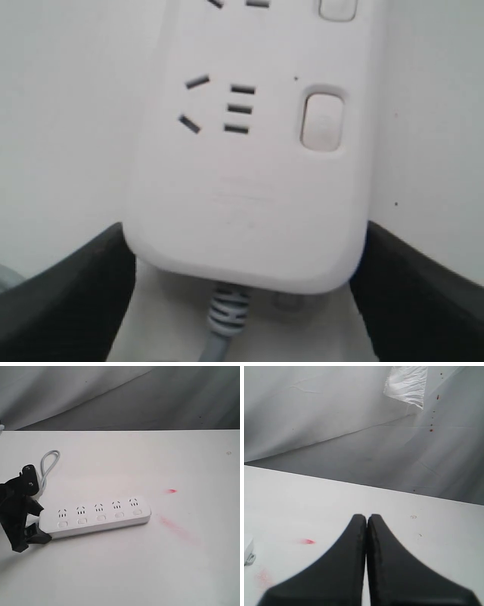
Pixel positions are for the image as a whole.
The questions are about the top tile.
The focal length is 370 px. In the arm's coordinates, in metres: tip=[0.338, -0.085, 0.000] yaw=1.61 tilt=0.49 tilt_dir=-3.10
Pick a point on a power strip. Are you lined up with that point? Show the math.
Power strip: pixel (250, 188)
Where the gripper would land: (245, 263)
Gap right in the image ~ 0.001 m
Gap up in the image ~ 0.023 m
Image right, in the arm's axes = (cos(yaw), sin(yaw)) = (cos(1.61), sin(1.61)) = (-0.039, 0.999)
Image up, in the arm's axes = (-sin(yaw), cos(yaw)) = (-0.999, -0.039)
Move = gap right * image right + gap up * image up = 0.001 * (-0.039, 0.999) + 0.023 * (-0.999, -0.039) = (-0.023, 0.000) m
Goal = tip + move = (0.338, -0.085) + (-0.023, 0.000) = (0.315, -0.085) m
Distance to move = sqrt((-0.023)**2 + 0.000**2) = 0.023 m
Lined up (within 0.02 m)? 0.023 >= 0.02, so no
